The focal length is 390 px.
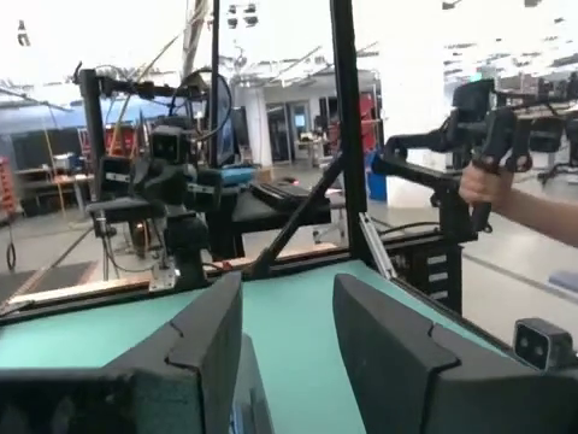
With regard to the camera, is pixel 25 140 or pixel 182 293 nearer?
pixel 182 293

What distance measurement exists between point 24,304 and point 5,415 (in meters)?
0.821

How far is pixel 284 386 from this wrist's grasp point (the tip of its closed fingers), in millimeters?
372

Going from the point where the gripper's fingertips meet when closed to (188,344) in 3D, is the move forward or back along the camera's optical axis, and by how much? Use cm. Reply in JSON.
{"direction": "back", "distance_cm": 4.6}

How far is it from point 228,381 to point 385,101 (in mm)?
4487

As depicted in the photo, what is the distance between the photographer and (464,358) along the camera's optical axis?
0.209ft

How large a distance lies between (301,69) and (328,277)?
403.8 centimetres

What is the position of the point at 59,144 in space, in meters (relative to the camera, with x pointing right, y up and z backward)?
(-2.755, 0.876, -4.430)

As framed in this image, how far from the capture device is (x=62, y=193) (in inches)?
177.21

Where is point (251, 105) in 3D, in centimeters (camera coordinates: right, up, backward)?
(-43.7, 124.7, -436.1)

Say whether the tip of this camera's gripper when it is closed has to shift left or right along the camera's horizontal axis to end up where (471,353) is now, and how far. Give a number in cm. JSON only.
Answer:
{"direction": "right", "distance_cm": 2.9}

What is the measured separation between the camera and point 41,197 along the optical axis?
4479 mm

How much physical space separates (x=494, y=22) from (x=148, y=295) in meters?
4.742

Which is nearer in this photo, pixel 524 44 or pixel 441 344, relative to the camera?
pixel 441 344

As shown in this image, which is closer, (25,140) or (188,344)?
(188,344)

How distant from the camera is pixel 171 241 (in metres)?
0.748

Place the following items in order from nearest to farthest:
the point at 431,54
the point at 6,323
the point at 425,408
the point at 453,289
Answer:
the point at 425,408
the point at 6,323
the point at 453,289
the point at 431,54

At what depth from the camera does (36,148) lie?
4.400 meters

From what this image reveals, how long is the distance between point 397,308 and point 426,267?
934 millimetres

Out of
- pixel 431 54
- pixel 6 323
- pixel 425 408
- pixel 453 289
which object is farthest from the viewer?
pixel 431 54

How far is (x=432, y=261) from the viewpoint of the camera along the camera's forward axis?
962mm

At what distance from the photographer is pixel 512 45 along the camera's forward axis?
4.280 m

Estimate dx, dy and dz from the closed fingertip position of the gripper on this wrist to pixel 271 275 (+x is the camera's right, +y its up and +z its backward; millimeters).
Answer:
(-36, -92, -640)

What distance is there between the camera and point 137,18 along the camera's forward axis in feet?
12.301

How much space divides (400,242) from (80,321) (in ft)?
2.288

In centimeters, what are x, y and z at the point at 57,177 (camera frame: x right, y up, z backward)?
(-278.9, 47.2, -443.3)

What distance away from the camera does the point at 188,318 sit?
0.244 ft
